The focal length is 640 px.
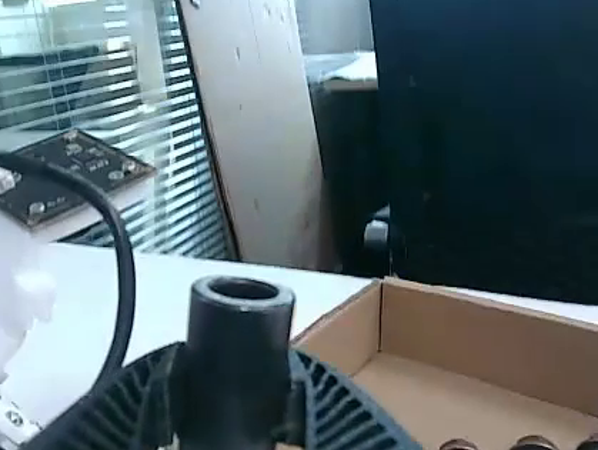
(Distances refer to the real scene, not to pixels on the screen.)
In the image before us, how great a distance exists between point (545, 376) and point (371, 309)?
8.9cm

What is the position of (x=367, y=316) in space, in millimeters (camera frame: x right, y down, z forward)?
(36, 48, 341)

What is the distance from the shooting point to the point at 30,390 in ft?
1.18

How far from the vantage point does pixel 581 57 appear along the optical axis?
24.65 inches

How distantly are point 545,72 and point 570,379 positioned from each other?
0.43 meters

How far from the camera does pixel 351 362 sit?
34.0 cm

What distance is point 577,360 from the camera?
284mm

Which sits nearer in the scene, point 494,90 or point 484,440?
point 484,440

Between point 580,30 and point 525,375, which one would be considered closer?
point 525,375

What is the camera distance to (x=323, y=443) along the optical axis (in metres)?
0.10

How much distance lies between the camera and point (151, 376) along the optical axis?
0.12 meters

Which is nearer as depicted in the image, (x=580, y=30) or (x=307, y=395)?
(x=307, y=395)

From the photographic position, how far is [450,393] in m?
0.32

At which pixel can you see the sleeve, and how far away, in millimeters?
(237,379), 116 millimeters

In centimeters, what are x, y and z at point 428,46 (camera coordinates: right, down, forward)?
(13.1, -18.0, 67.6)

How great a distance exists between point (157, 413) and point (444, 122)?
633mm

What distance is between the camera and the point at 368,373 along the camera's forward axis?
340mm

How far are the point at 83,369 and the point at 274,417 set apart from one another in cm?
29.1
